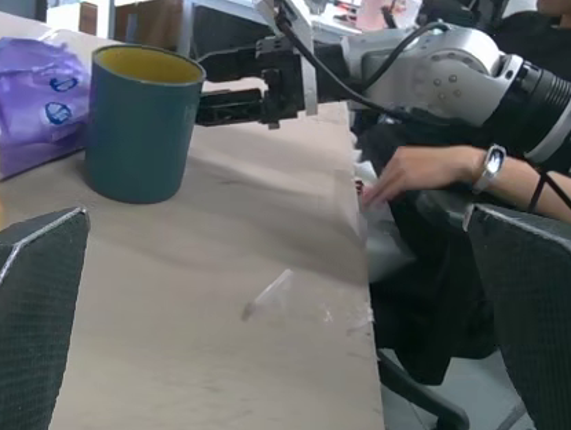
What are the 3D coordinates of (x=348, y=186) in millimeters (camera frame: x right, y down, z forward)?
(54, -25, 483)

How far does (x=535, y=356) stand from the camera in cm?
8.4

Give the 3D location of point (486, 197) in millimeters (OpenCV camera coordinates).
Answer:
(267, -24, 755)

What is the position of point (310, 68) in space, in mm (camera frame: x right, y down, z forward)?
(18, -110, 407)

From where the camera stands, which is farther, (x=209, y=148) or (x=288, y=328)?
(x=209, y=148)

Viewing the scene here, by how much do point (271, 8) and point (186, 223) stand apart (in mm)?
167

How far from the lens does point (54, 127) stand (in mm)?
379

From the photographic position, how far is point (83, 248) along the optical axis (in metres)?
0.094

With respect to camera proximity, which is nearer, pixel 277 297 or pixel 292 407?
pixel 292 407

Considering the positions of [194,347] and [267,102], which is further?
[267,102]

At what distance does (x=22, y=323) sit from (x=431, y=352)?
954mm

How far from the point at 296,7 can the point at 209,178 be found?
14.7cm

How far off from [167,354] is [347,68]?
25.7cm

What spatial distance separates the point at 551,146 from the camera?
387 mm

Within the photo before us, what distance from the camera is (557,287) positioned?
0.079 metres

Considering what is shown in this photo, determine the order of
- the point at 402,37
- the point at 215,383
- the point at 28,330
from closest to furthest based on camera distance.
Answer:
the point at 28,330
the point at 215,383
the point at 402,37

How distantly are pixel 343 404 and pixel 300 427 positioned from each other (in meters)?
0.031

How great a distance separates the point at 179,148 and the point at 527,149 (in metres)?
0.246

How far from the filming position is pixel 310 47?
0.395 m

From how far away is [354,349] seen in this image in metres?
0.316

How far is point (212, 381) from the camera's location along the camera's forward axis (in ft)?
0.872

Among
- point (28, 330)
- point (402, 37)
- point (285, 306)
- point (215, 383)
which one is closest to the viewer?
point (28, 330)

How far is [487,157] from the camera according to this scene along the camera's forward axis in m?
0.694
